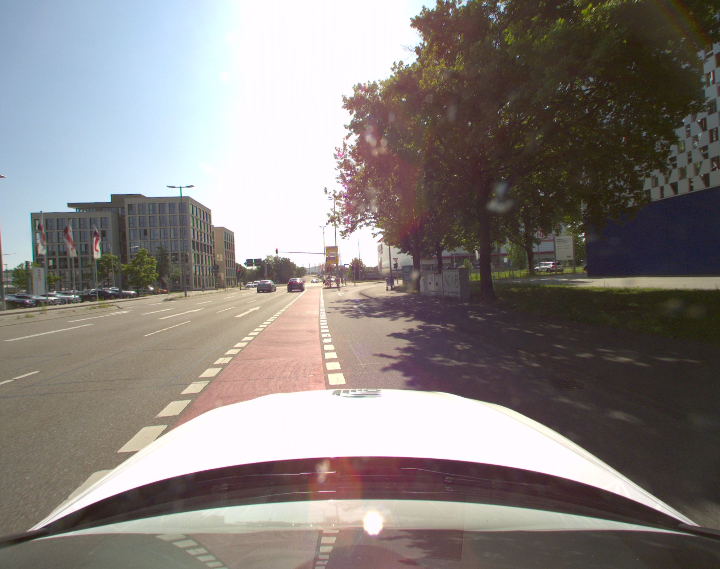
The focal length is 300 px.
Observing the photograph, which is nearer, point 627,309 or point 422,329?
point 422,329

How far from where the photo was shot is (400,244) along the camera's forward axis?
26.0 metres

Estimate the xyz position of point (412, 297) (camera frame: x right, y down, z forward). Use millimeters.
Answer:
(3302, 820, 19091)

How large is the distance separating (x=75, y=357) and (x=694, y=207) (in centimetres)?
2812

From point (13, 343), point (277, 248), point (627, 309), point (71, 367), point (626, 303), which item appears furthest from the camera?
point (277, 248)

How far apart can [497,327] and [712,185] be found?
18752 millimetres

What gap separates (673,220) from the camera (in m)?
18.5

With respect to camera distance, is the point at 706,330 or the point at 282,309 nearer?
the point at 706,330

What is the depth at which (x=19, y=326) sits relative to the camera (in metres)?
10.5

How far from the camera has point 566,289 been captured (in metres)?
15.1

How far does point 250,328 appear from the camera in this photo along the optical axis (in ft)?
30.6

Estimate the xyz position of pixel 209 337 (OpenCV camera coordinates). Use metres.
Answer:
(-3.98, 1.39, 7.77)

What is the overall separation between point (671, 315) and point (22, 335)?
57.6 feet

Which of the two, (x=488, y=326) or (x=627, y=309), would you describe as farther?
(x=627, y=309)

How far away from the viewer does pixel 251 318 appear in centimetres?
1162

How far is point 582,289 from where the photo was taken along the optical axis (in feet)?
47.7

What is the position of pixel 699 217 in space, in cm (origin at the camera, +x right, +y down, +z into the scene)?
(1917, -374, 1728)

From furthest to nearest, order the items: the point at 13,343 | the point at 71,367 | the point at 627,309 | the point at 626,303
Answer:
the point at 626,303, the point at 627,309, the point at 13,343, the point at 71,367

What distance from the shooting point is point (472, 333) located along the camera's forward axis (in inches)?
291

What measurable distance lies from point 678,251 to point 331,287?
107ft

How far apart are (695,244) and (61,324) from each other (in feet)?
103

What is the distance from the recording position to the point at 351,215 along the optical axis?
2786cm

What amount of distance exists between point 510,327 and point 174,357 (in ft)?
25.6
